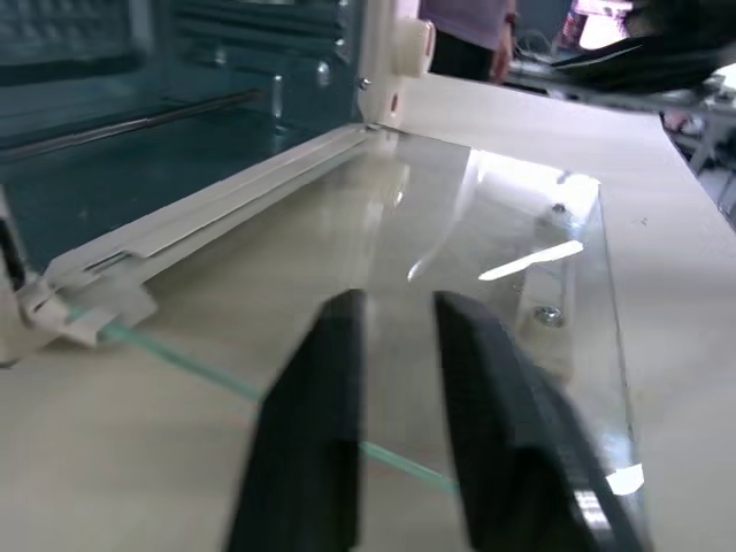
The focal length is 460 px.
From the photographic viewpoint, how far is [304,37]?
33.8cm

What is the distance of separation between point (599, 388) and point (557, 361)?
2.0 cm

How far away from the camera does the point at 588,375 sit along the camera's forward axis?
194 mm

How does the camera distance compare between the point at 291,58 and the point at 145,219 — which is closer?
the point at 145,219

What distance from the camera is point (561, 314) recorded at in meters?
0.225

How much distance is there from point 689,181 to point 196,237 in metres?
0.471

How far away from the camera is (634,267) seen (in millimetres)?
282

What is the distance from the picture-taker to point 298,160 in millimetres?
271

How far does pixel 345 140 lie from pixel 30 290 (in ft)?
0.776

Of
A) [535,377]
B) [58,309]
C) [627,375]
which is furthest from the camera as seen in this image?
[627,375]

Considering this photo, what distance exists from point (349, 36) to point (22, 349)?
0.288 metres

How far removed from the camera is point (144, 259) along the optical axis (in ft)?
0.527

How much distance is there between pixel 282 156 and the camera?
0.264m

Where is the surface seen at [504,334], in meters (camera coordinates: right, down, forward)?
(0.023, 0.010, 0.078)

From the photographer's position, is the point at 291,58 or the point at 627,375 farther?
the point at 291,58

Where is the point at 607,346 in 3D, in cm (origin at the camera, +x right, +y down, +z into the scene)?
(11.3, 3.3, 21.2)

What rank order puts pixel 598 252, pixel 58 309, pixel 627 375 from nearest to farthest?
1. pixel 58 309
2. pixel 627 375
3. pixel 598 252

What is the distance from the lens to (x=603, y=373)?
0.647 ft

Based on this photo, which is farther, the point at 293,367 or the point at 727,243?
the point at 727,243

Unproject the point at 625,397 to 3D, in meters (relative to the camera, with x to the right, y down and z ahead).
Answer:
(0.107, 0.050, 0.188)

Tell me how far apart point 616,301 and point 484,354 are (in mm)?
210

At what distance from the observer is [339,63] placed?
341 millimetres
